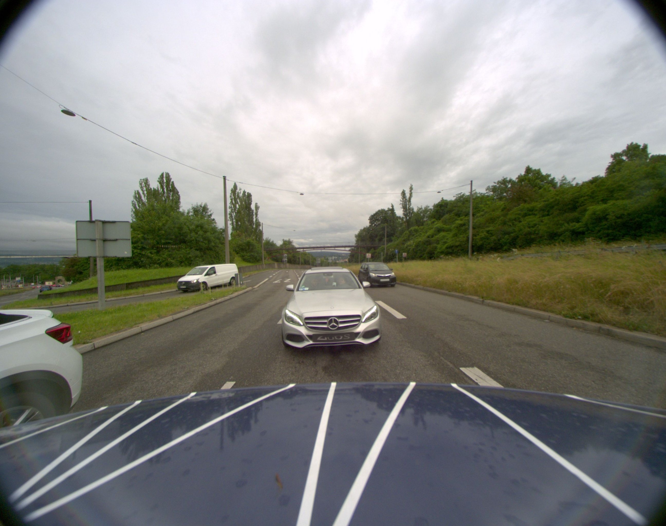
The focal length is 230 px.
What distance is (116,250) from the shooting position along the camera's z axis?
9759mm

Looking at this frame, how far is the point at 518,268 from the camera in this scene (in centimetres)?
922

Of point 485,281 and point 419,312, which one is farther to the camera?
point 485,281

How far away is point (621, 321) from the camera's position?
4777 mm

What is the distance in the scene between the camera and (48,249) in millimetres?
52841

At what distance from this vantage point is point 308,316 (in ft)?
13.0

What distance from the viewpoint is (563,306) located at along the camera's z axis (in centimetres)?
583

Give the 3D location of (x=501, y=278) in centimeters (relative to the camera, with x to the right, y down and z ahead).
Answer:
(655, 48, 917)

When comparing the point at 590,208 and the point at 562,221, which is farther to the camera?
the point at 562,221

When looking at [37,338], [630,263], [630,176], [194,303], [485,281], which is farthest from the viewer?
[630,176]

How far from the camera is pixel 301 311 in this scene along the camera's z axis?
4.20 meters

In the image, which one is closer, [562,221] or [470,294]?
[470,294]

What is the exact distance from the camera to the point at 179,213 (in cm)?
3493

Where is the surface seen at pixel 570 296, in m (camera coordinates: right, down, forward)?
(5.76, 0.75, 5.72)

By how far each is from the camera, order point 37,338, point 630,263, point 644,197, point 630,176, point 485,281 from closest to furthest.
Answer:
point 37,338
point 630,263
point 485,281
point 644,197
point 630,176

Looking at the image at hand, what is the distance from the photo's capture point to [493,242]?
28.9 meters

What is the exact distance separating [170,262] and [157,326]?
24.8m

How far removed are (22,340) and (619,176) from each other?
3603cm

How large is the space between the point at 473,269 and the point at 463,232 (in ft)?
105

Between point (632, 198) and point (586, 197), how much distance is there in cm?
391

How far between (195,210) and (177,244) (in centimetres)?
634

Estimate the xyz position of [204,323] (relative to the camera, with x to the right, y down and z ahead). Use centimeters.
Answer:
(-392, 174, 707)

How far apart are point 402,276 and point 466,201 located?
54.9m
